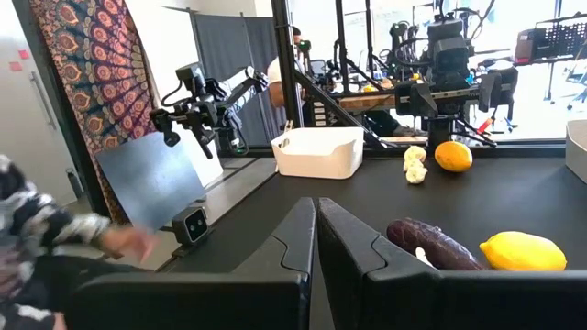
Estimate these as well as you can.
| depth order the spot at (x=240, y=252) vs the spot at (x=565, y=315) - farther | The spot at (x=240, y=252) |
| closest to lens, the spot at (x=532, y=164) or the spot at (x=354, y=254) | The spot at (x=354, y=254) |
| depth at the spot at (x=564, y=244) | 342 mm |
